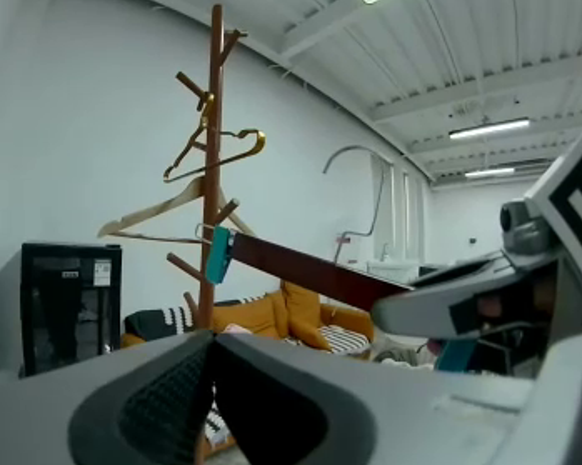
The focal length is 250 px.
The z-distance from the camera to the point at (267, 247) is 24 centimeters.
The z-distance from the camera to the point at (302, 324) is 185 centimeters.
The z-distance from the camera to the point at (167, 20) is 132 centimeters.
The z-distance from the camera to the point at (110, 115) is 107 centimeters.
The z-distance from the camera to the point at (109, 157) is 108 centimeters.
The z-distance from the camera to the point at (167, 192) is 137 centimeters.
